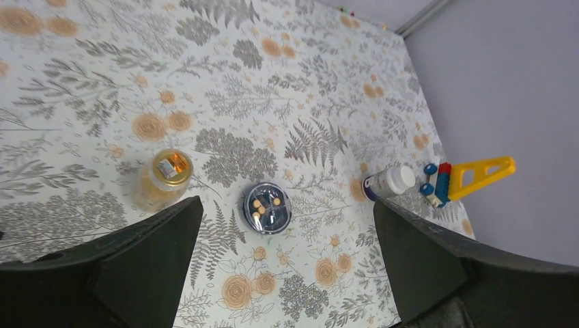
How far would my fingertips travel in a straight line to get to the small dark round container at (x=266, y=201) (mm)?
269 mm
